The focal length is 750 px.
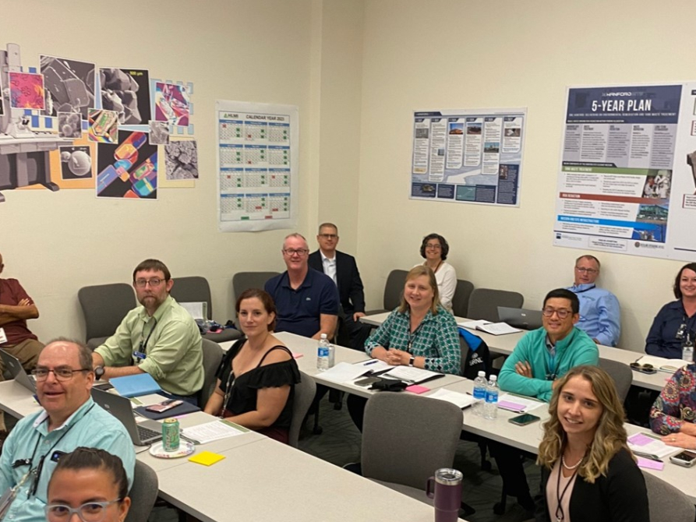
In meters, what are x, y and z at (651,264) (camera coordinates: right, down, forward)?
(2.26, 0.03, 5.58)

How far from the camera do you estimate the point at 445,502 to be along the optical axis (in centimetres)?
239

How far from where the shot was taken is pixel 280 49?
6961 millimetres

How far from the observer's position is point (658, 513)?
7.96 feet

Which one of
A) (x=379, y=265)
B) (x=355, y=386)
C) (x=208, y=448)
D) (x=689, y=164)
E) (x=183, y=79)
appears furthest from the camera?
(x=379, y=265)

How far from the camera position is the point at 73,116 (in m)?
5.69

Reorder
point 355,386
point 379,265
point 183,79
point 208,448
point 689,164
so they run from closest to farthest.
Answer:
1. point 208,448
2. point 355,386
3. point 689,164
4. point 183,79
5. point 379,265

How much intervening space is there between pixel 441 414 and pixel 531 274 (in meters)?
3.35

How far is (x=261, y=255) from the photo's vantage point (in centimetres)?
704

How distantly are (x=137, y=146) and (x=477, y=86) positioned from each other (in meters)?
2.89

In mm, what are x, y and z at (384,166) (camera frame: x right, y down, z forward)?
(356, -911, 7363)

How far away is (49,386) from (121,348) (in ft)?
6.20

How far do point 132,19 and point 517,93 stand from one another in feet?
10.3

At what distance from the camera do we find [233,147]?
21.9ft

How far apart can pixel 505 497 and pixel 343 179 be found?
13.5 ft

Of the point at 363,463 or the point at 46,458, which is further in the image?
the point at 363,463

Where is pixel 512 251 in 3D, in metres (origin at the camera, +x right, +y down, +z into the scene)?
(1.40, -0.08, 6.42)

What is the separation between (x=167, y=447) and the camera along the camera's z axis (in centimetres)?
303

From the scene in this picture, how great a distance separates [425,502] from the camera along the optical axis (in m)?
3.04

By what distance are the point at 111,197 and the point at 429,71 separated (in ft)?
9.91

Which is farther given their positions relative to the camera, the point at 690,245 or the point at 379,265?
the point at 379,265

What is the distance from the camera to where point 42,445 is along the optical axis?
2.56 m
